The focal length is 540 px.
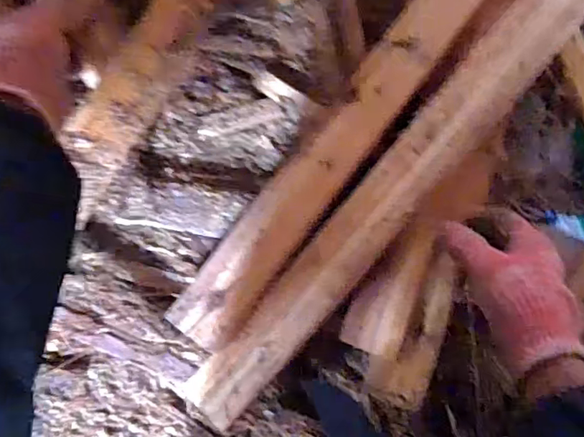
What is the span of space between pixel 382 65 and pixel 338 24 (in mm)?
72

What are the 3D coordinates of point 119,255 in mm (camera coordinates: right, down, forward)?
(-157, 34, 499)

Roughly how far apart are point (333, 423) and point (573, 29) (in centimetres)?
42.9

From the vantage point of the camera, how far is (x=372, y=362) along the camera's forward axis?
453 millimetres

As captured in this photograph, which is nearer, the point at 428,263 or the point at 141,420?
the point at 428,263

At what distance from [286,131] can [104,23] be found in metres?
0.183

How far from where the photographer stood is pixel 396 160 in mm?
464

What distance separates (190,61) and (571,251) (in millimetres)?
402

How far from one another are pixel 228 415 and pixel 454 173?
0.280m

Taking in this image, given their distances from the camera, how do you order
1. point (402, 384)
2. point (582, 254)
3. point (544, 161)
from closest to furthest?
point (402, 384) < point (582, 254) < point (544, 161)

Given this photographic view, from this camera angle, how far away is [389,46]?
499 mm

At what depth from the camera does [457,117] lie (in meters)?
0.462

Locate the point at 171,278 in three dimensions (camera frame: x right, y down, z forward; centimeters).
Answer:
(-11.1, 5.6, 50.5)

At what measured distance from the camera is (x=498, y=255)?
1.236 feet

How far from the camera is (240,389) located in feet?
1.469

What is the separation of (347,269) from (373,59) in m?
0.200

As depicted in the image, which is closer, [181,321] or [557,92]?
[181,321]

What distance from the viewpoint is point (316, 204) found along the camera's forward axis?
0.467 metres

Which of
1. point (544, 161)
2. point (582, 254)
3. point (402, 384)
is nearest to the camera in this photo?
point (402, 384)

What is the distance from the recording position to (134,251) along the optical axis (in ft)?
1.635

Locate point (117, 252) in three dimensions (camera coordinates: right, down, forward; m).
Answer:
(-0.159, 0.031, 0.498)

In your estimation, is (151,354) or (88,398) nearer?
(151,354)

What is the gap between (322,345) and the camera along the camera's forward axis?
0.529 meters
